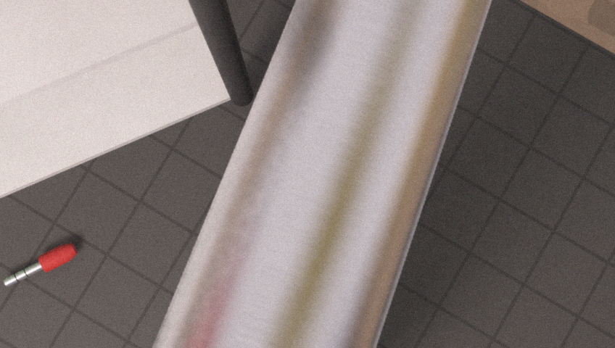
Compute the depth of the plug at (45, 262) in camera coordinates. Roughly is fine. About 62cm
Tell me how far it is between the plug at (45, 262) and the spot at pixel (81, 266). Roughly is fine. About 3cm
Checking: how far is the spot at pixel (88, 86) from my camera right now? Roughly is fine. About 63cm
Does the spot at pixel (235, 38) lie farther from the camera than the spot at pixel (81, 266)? Nope
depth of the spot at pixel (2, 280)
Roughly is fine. About 63cm
